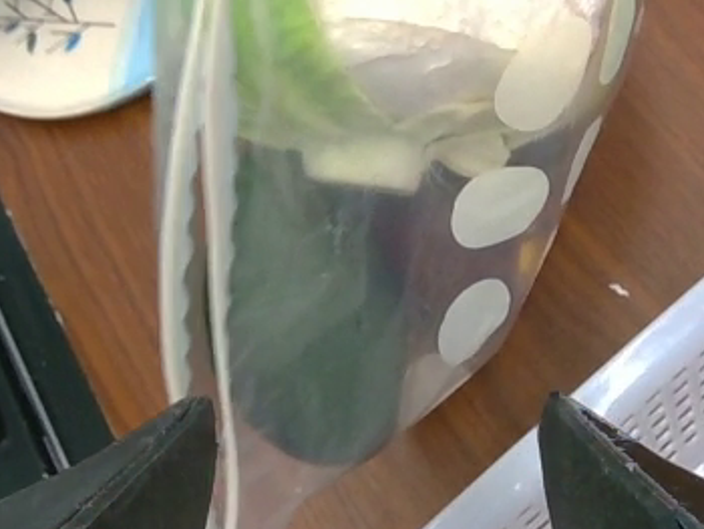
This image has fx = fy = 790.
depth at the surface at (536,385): 33 cm.
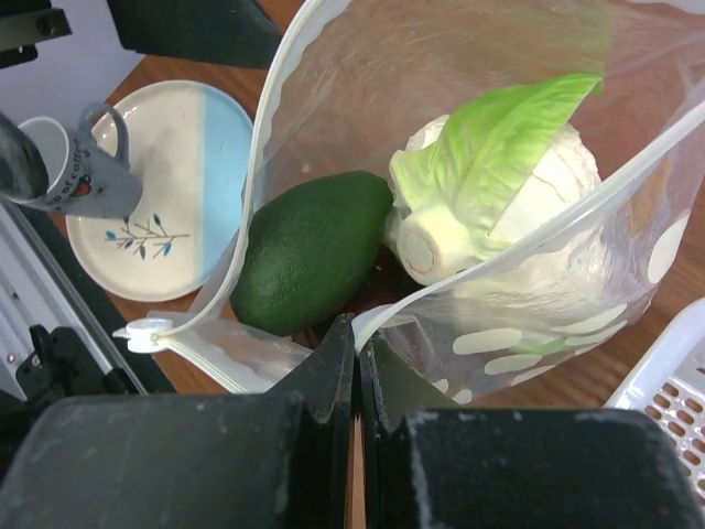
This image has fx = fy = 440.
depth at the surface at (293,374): 9 cm.
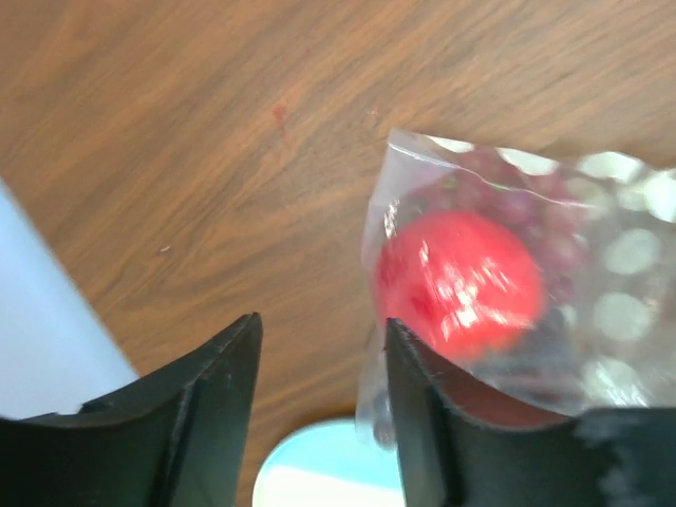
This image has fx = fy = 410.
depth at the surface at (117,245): 33 cm.
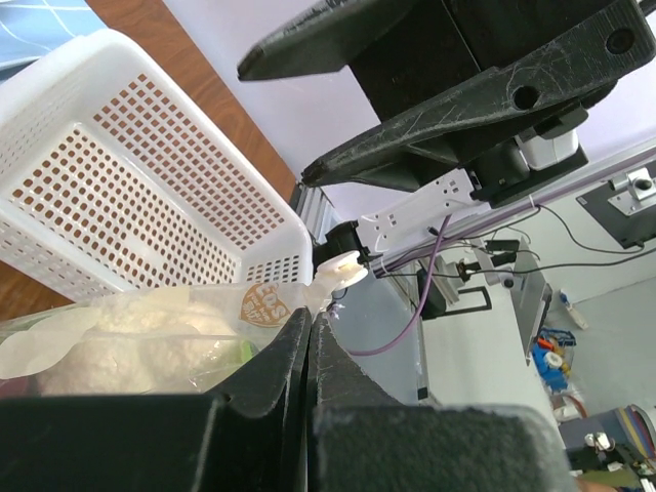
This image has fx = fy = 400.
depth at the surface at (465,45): 16 cm.
